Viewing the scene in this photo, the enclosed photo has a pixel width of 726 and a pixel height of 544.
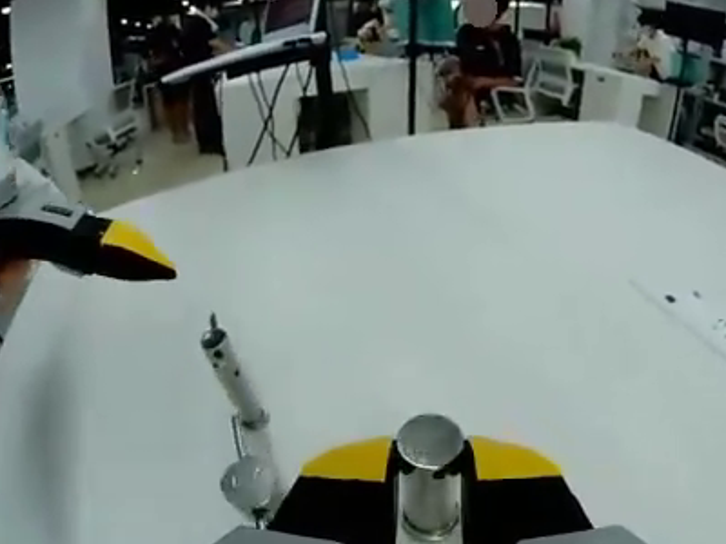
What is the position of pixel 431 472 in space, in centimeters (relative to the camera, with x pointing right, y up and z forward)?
(1.9, -6.0, 10.2)

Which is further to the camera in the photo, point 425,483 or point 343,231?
point 343,231

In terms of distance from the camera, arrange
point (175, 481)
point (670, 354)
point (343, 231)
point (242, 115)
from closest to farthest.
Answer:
point (175, 481) → point (670, 354) → point (343, 231) → point (242, 115)

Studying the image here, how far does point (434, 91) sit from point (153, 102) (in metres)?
3.60

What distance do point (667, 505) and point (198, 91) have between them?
3620mm

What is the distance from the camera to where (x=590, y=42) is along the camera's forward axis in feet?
13.39

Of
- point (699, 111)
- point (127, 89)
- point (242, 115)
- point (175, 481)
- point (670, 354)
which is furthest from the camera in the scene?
point (127, 89)

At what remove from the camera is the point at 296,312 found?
0.880 ft

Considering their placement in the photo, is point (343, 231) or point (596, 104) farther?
point (596, 104)

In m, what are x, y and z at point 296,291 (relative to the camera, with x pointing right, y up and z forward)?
(-0.050, -0.014, 0.287)

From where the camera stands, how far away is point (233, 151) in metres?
1.93

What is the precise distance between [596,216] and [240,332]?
0.36m

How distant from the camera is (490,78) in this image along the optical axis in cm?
194.9

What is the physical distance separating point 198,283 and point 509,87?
89.63 inches

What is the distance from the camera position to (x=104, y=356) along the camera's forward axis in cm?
23.9

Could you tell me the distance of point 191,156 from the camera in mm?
3098

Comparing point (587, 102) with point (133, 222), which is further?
point (587, 102)

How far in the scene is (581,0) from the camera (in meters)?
3.83

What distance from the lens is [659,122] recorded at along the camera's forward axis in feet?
8.56

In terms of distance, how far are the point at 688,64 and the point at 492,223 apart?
12.411 ft

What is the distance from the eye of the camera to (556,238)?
0.32 meters

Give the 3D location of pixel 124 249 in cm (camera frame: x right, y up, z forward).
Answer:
(-13.0, 1.2, 17.8)

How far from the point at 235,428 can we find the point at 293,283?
0.13 metres
